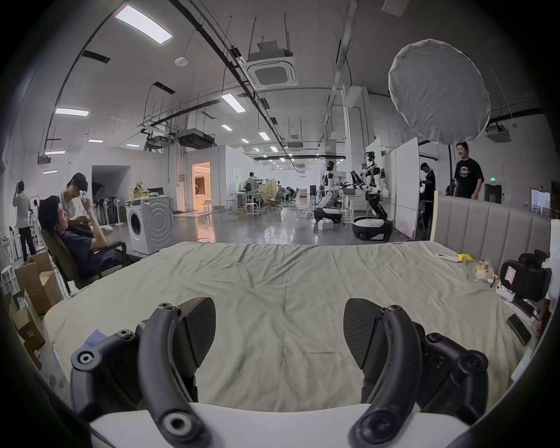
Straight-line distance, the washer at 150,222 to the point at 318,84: 6.6 meters.
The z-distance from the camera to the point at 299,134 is 7.3 meters.
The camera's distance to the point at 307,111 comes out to 6.1 meters.
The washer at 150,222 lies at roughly 1.9 meters from the camera.
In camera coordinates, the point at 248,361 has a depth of 0.3 meters.
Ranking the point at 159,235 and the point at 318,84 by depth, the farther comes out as the point at 318,84.
